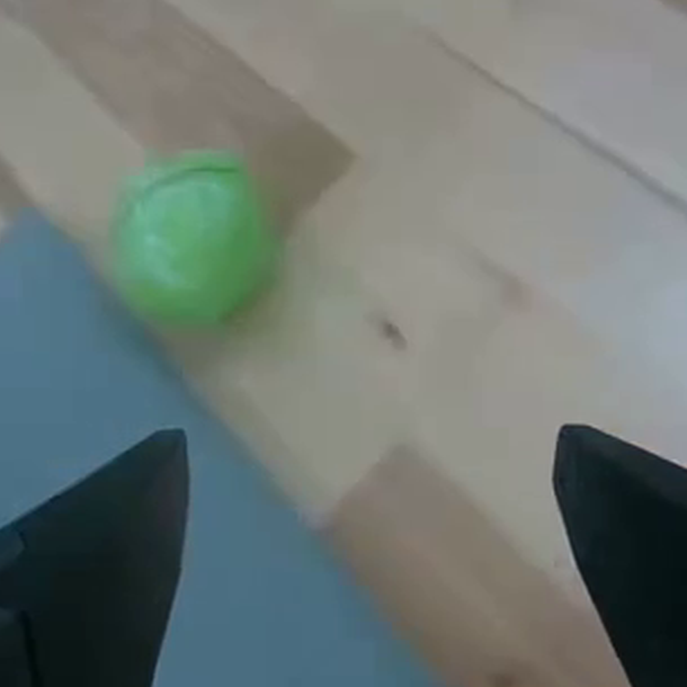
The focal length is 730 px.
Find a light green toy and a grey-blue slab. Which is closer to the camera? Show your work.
Light green toy: pixel (194, 235), depth: about 20.3 cm
Grey-blue slab: pixel (28, 381), depth: about 24.1 cm
Compare the depths: 20.3 < 24.1
Closer to the camera: light green toy
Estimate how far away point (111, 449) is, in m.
0.222
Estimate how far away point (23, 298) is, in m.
0.252
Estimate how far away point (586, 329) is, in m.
0.193
